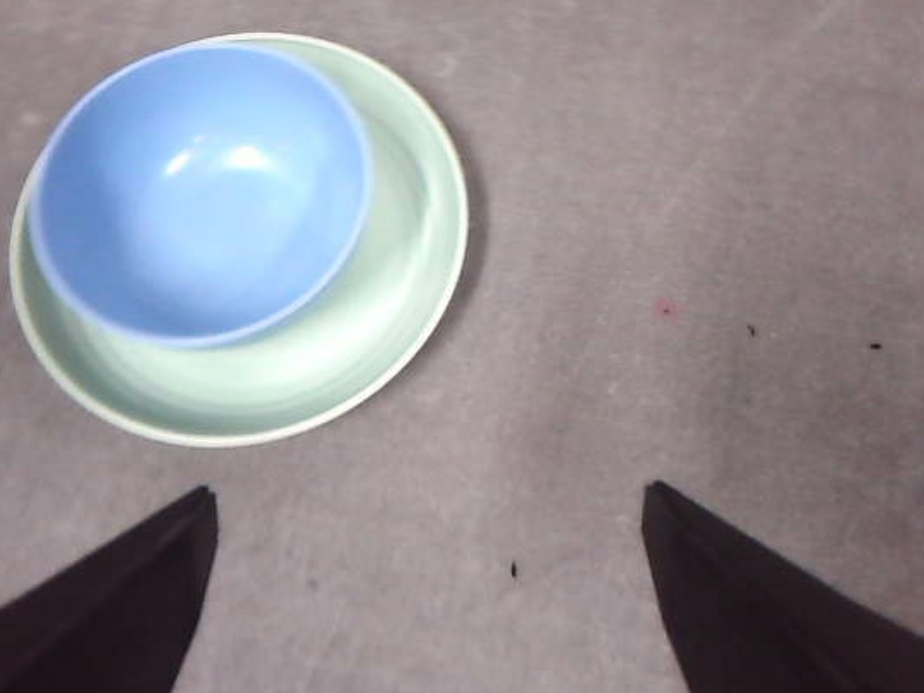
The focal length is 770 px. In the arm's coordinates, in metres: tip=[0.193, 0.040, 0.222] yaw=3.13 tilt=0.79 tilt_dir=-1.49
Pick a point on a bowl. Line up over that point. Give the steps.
Bowl: pixel (199, 187)
Going straight down, the gripper lands at: (474, 603)
Error right in the picture ≈ -0.129 m
Error up in the picture ≈ 0.187 m
Picture right, in the arm's axes = (cos(yaw), sin(yaw)) = (cos(3.13), sin(3.13)) = (-1.000, 0.012)
Picture up, in the arm's axes = (-sin(yaw), cos(yaw)) = (-0.012, -1.000)
Move = error right * picture right + error up * picture up = -0.129 * (-1.000, 0.012) + 0.187 * (-0.012, -1.000) = (0.127, -0.189) m
Goal = tip + move = (0.193, 0.040) + (0.127, -0.189) = (0.320, -0.149) m
Distance to move = sqrt(0.127^2 + (-0.189)^2) = 0.228 m
Lined up before the move (within 0.02 m)? 0.228 >= 0.02, so no
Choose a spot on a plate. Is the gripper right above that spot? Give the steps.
Plate: pixel (397, 283)
Going straight down, the gripper lands at: (474, 603)
Error right in the picture ≈ -0.033 m
Error up in the picture ≈ 0.136 m
Picture right, in the arm's axes = (cos(yaw), sin(yaw)) = (cos(3.13), sin(3.13)) = (-1.000, 0.012)
Picture up, in the arm's axes = (-sin(yaw), cos(yaw)) = (-0.012, -1.000)
Move = error right * picture right + error up * picture up = -0.033 * (-1.000, 0.012) + 0.136 * (-0.012, -1.000) = (0.031, -0.136) m
Goal = tip + move = (0.193, 0.040) + (0.031, -0.136) = (0.224, -0.096) m
Distance to move = sqrt(0.031^2 + (-0.136)^2) = 0.139 m
Lined up (within 0.02 m)? 0.139 >= 0.02, so no
